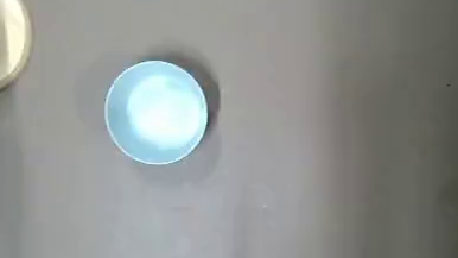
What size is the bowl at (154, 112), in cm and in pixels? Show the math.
Actual size ≈ 12.3 cm
Edges: (156, 61), (156, 164)
Size in the image = 164 − 61 = 103 px
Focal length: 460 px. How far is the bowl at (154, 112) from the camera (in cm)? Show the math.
Distance = focal length × actual size ÷ size in the image = 460 × 12.3 ÷ 103 = 54.9 cm
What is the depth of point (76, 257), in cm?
60.8
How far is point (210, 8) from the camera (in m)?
0.558
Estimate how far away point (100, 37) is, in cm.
56.7
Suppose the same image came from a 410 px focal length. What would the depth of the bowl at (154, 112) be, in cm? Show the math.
Distance = focal length × actual size ÷ size in the image = 410 × 12.3 ÷ 103 = 49.0 cm
